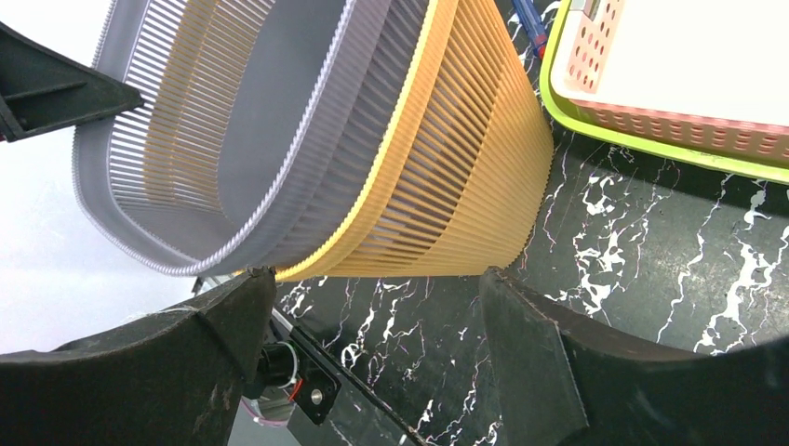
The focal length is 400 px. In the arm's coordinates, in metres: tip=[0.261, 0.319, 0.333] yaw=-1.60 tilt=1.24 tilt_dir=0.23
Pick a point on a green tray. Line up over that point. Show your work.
Green tray: at (573, 116)
Where the gripper would land: (576, 313)
Gap right in the image: about 0.038 m
Gap up in the image: about 0.163 m
Image right, in the arm's axes = (cos(yaw), sin(yaw)) = (cos(-1.60), sin(-1.60)) = (-0.029, -1.000)
Image up, in the arm's axes = (-sin(yaw), cos(yaw)) = (1.000, -0.029)
Move = gap right * image right + gap up * image up = 0.038 * (-0.029, -1.000) + 0.163 * (1.000, -0.029) = (0.162, -0.043) m
Target = tip + move = (0.261, 0.319) + (0.162, -0.043) = (0.423, 0.276) m
Distance to move = sqrt(0.162^2 + (-0.043)^2) = 0.168 m
Lined up already (within 0.02 m)? 0.168 >= 0.02, so no
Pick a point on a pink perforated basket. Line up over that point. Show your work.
Pink perforated basket: at (642, 72)
Where the gripper would land: (576, 313)
Gap right in the image: about 0.094 m
Gap up in the image: about 0.203 m
Image right, in the arm's axes = (cos(yaw), sin(yaw)) = (cos(-1.60), sin(-1.60)) = (-0.029, -1.000)
Image up, in the arm's axes = (-sin(yaw), cos(yaw)) = (1.000, -0.029)
Move = gap right * image right + gap up * image up = 0.094 * (-0.029, -1.000) + 0.203 * (1.000, -0.029) = (0.200, -0.100) m
Target = tip + move = (0.261, 0.319) + (0.200, -0.100) = (0.461, 0.219) m
Distance to move = sqrt(0.200^2 + (-0.100)^2) = 0.224 m
Lined up already (within 0.02 m)? 0.224 >= 0.02, so no
